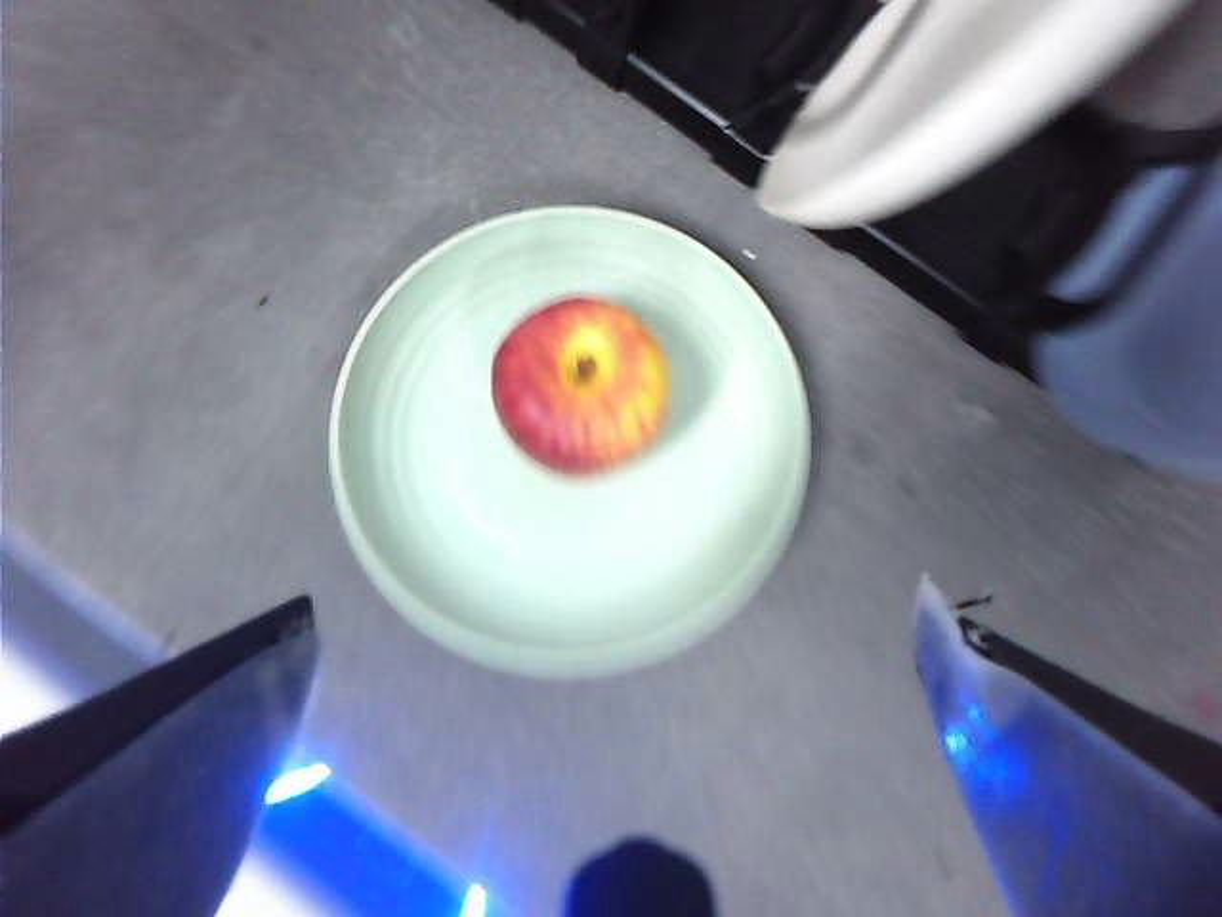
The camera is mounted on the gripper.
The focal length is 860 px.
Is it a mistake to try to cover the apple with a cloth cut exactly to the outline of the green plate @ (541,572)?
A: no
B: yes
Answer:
A: no
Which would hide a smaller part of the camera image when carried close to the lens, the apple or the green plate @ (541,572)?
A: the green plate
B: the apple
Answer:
B: the apple
